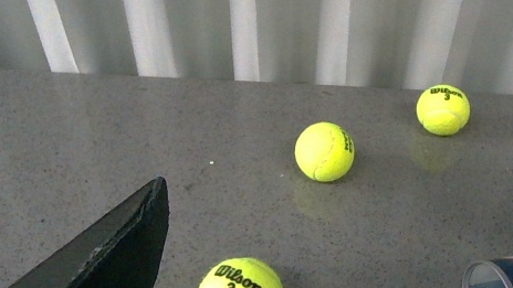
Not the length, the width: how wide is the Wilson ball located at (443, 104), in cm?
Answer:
Roughly 6.9 centimetres.
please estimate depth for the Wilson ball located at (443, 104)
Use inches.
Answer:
Looks like 22.6 inches.
